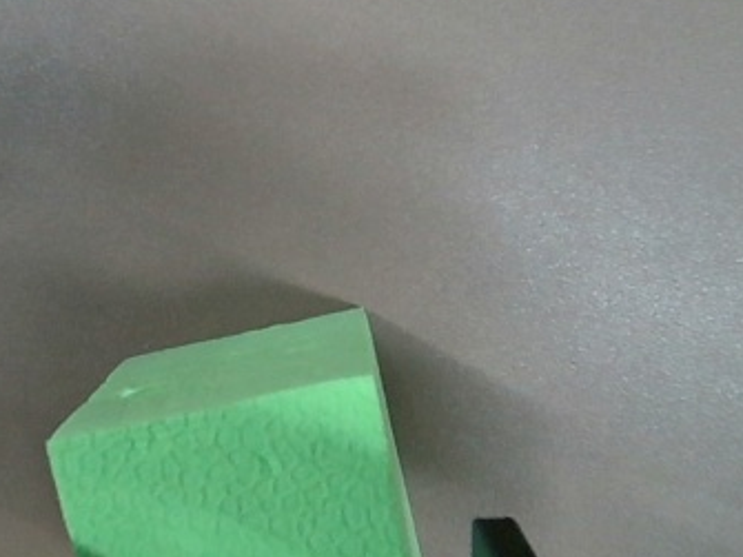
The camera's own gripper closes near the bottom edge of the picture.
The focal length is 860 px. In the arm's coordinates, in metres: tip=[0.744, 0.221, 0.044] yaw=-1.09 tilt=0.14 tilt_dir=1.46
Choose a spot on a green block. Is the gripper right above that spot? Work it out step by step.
Green block: pixel (231, 487)
Spot straight below the gripper: (221, 531)
Offset right in the picture ≈ 0.005 m
Offset up in the picture ≈ 0.013 m
Picture right, in the arm's axes = (cos(yaw), sin(yaw)) = (cos(-1.09), sin(-1.09)) = (0.462, -0.887)
Picture up, in the arm's axes = (-sin(yaw), cos(yaw)) = (0.887, 0.462)
Move = offset right × picture right + offset up × picture up = 0.005 × (0.462, -0.887) + 0.013 × (0.887, 0.462) = (0.014, 0.002) m
New position = tip + move = (0.744, 0.221) + (0.014, 0.002) = (0.758, 0.223) m
Length of the move = √(0.014² + 0.002²) = 0.014 m
Lined up (within 0.02 m)? 0.014 < 0.02, so yes
